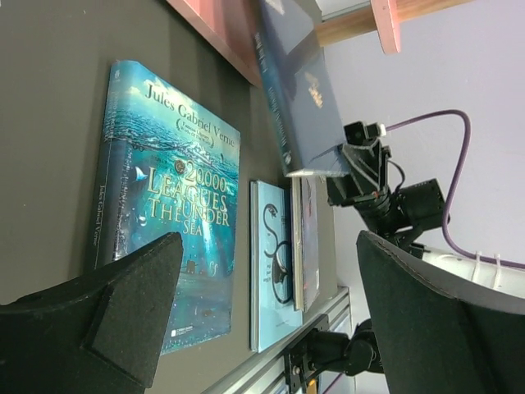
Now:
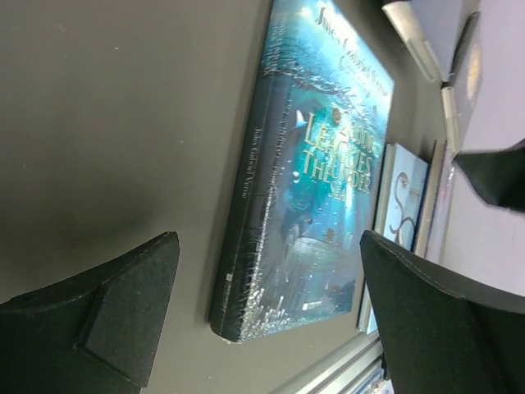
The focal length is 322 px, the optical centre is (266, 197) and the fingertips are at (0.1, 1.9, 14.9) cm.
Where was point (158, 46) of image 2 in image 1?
out of view
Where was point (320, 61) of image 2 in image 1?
[155, 125]
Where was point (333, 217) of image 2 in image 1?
[191, 250]
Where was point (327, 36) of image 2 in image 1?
[160, 105]
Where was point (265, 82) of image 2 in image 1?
[105, 147]
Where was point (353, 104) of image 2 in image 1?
[197, 155]
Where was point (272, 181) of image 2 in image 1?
[118, 227]
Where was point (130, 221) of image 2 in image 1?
out of view
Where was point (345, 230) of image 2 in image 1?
[208, 260]
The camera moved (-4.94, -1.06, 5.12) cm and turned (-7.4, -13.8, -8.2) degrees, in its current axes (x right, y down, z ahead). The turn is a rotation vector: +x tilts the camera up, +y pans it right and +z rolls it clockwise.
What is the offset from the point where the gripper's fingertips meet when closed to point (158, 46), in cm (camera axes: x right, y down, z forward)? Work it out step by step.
In image 1: out of view, so can't triangulate
Estimated depth ≈ 14.8 cm
Right of the camera = (x − centre x) × depth / focal length = (158 − 266) × 14.8 / 322 = -5.0 cm
Down from the camera = (y − centre y) × depth / focal length = (46 − 197) × 14.8 / 322 = -6.9 cm
From the fingertips = (right, down, depth) − fingertips = (-5.0, -6.9, 14.8) − (0.1, 1.9, 14.9) = (-5.1, -8.8, -0.1) cm
If I closed now, would that point be between the fingertips? no
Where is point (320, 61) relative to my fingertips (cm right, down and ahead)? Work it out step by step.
In image 1: (155, 125)
Lens distortion: small
Without the rotation = (155, 125) rotated by (7.4, 13.8, 8.2) degrees = (248, 75)
Disparity in x = 248 − 320 = -72 px
Pixels from centre = 248 − 266 = -18 px
Depth = (focal length × move right − pixels from centre × move ahead) / disparity = (322 × (-4.94) − (-18) × 5.12) / (-72) = (-1590.68 − (-92.16)) / (-72) = -1498.52 / (-72) = 20.8 cm
Right of the camera = (x − centre x) × depth / focal length = (320 − 266) × 20.8 / 322 = 3.5 cm
Down from the camera = (y − centre y) × depth / focal length = (61 − 197) × 20.8 / 322 = -8.8 cm
From the fingertips = (right, down, depth) − fingertips = (3.5, -8.8, 20.8) − (0.1, 1.9, 14.9) = (3.4, -10.7, 5.9) cm
If I closed now, would that point be between the fingertips? no
